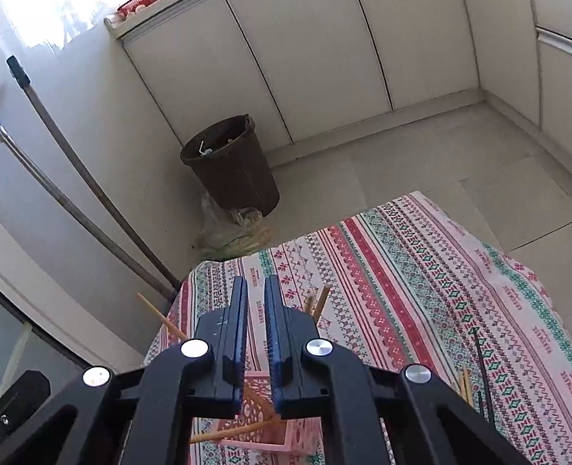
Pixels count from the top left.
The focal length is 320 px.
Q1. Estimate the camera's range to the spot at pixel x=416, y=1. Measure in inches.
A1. Close to 31.0 inches.

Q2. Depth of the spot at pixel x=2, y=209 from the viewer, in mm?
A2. Roughly 388 millimeters from the viewpoint.

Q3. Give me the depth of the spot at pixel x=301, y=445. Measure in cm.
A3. Roughly 24.7 centimeters.

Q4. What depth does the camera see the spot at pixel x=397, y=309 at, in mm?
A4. 370 millimeters.

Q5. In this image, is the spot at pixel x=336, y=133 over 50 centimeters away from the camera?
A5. Yes

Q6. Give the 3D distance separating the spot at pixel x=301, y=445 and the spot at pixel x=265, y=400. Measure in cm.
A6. It comes to 6.1 centimeters.

